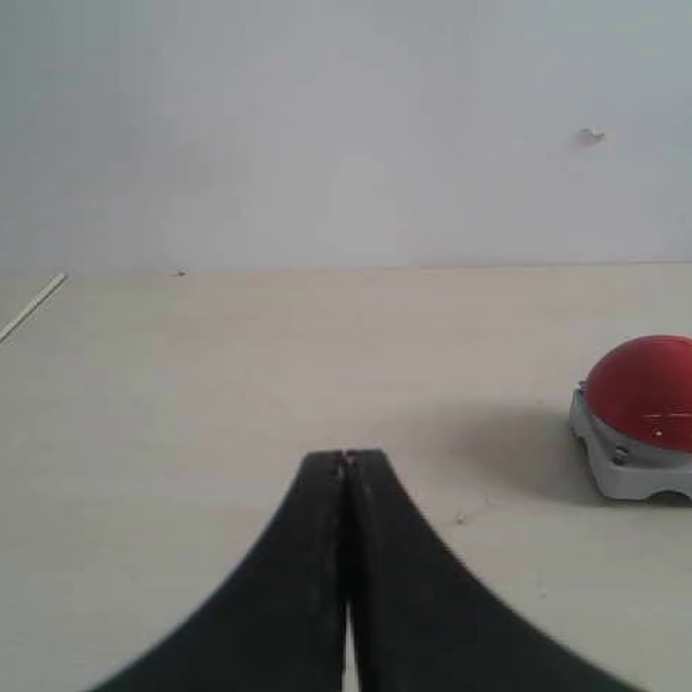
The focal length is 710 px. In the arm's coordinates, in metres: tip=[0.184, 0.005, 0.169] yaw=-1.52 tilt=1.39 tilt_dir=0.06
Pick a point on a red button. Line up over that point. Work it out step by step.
Red button: at (673, 397)
Spot straight below the gripper: below the image
Offset right in the image ≈ 0.175 m
Offset up in the image ≈ 0.221 m
Image right, in the arm's axes = (cos(yaw), sin(yaw)) = (cos(-1.52), sin(-1.52)) = (0.051, -0.999)
Image up, in the arm's axes = (-sin(yaw), cos(yaw)) = (0.999, 0.051)
Move = offset right * image right + offset up * image up = 0.175 * (0.051, -0.999) + 0.221 * (0.999, 0.051) = (0.230, -0.164) m
Goal = tip + move = (0.184, 0.005) + (0.230, -0.164) = (0.414, -0.159) m
Length of the move = sqrt(0.230^2 + (-0.164)^2) = 0.282 m
Lined up before moving (within 0.02 m)? 0.282 >= 0.02, so no
